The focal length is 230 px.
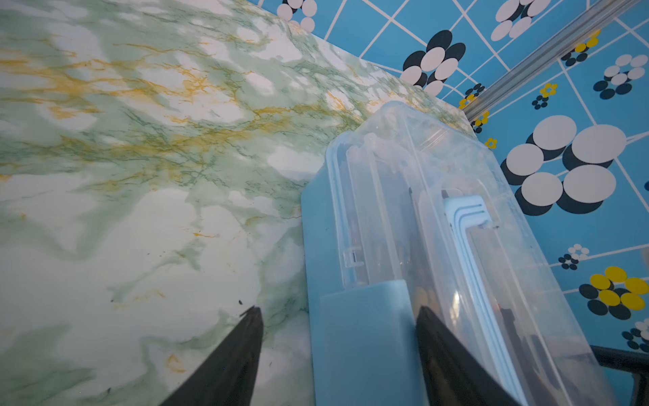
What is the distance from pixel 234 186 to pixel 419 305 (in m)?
0.163

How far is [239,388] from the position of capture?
0.254 ft

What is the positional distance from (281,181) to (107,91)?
14.3cm

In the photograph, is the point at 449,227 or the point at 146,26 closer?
the point at 449,227

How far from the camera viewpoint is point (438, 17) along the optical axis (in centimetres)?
43.8

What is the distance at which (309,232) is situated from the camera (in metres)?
0.190

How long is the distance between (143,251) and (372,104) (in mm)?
345

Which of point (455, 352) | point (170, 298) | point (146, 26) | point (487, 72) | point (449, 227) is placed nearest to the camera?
point (455, 352)

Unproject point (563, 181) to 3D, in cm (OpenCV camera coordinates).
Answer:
(51.7, -1.4, 52.2)

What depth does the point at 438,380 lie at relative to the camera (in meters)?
0.076

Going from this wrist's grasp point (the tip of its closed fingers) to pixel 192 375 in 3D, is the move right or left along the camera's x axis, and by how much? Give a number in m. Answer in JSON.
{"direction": "left", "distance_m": 0.038}

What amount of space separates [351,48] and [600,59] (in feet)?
1.780

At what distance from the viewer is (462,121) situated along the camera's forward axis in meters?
0.605

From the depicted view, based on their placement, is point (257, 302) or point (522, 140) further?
point (522, 140)

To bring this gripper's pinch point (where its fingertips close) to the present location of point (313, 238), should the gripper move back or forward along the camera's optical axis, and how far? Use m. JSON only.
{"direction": "forward", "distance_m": 0.088}

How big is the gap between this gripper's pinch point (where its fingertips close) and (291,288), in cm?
10.0

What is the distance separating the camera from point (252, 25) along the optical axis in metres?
0.297

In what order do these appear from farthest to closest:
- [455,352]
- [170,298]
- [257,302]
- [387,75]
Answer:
[387,75] > [257,302] > [170,298] > [455,352]

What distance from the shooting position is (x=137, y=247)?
14.2 cm

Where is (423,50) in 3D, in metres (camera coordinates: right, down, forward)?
(0.182, -0.278, 0.492)

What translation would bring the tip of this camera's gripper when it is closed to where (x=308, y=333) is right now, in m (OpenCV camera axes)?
(-0.023, 0.055, 0.082)

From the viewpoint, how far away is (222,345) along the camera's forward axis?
0.230ft

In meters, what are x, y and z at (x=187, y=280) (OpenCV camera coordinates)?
(-0.100, 0.057, 0.149)

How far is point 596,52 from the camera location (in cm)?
49.1

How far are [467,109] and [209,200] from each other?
2.415 feet

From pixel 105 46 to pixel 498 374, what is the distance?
1.055 feet

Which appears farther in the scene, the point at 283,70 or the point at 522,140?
the point at 522,140
